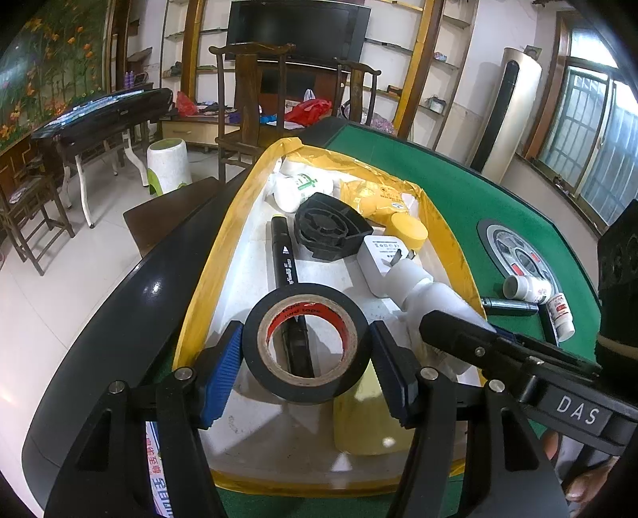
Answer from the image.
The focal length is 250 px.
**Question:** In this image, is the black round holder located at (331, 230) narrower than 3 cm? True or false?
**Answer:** false

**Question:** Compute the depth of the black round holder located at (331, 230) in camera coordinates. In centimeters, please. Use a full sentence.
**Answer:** From where the picture was taken, the black round holder located at (331, 230) is about 18.4 cm away.

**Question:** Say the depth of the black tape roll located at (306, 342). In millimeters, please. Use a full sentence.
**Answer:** The black tape roll located at (306, 342) sits 133 mm from the camera.

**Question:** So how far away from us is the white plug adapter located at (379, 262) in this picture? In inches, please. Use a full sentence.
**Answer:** From the viewpoint of this photo, the white plug adapter located at (379, 262) is 6.8 in away.

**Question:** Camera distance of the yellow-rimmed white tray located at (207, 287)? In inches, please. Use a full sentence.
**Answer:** The yellow-rimmed white tray located at (207, 287) is at a depth of 4.6 in.

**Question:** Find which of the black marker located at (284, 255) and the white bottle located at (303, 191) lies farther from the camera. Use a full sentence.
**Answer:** Between the black marker located at (284, 255) and the white bottle located at (303, 191), the more distant from the lens is the white bottle.

